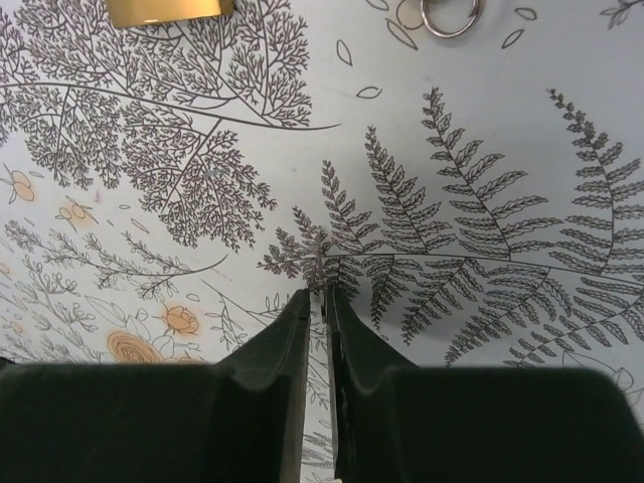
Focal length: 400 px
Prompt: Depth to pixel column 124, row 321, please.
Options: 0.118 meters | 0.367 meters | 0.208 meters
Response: 0.208 meters

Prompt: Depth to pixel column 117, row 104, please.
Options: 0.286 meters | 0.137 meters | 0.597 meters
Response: 0.137 meters

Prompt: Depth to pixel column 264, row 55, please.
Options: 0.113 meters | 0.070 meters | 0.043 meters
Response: 0.113 meters

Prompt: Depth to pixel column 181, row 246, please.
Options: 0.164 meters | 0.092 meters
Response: 0.164 meters

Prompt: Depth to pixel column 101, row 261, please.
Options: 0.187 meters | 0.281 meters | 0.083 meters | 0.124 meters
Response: 0.187 meters

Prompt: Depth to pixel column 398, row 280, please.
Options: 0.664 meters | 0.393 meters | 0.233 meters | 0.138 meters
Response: 0.138 meters

